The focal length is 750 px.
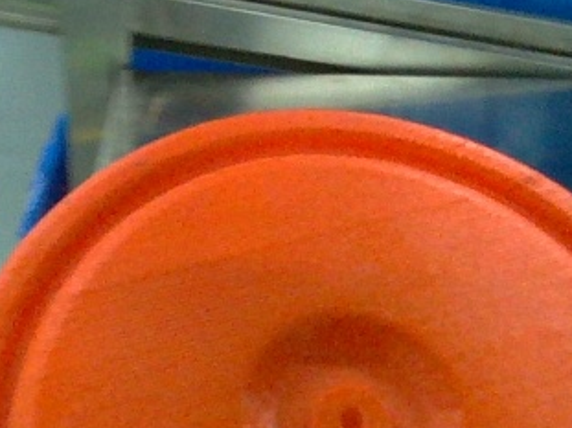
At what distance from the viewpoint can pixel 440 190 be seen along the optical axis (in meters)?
0.087

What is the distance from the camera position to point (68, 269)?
0.263 ft

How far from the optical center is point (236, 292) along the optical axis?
0.265 feet

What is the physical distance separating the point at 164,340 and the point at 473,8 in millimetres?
763

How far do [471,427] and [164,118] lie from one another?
1.845ft

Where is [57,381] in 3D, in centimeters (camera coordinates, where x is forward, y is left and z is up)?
(7.5, 2.4, -1.7)

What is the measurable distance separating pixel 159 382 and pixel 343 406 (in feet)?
0.062

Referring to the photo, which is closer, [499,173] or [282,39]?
[499,173]

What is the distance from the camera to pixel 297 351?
8.0cm

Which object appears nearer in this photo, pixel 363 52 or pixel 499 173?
pixel 499 173

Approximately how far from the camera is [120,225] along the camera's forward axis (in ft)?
0.272

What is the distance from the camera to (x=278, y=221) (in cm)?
8.4

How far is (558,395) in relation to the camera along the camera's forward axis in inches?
3.17

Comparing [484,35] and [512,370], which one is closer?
[512,370]

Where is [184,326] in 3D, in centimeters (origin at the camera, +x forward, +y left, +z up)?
(7.9, 1.1, -1.2)

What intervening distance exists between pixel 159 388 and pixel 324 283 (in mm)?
21

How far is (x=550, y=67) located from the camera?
772 mm
